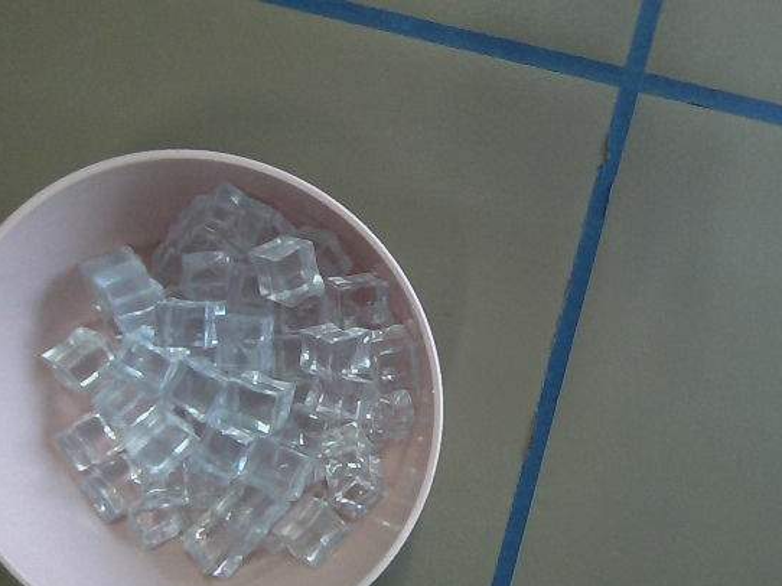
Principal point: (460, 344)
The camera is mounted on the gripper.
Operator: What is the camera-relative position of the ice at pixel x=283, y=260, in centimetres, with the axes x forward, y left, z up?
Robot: (27.8, 7.4, 3.5)
